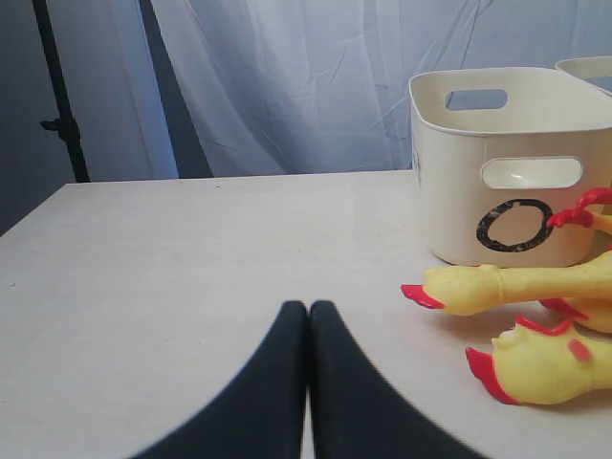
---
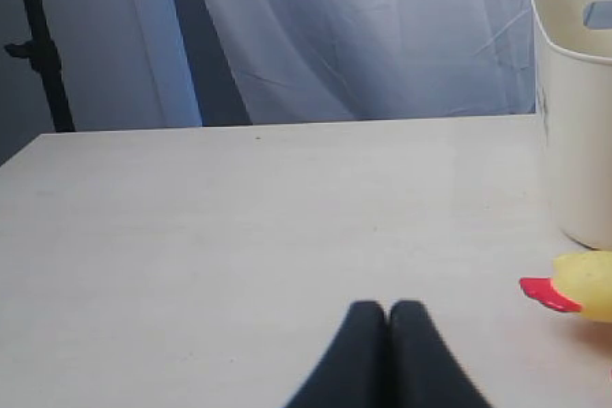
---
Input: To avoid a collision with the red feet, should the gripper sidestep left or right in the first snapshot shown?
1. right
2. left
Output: 2. left
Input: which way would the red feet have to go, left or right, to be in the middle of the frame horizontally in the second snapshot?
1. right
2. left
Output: 2. left
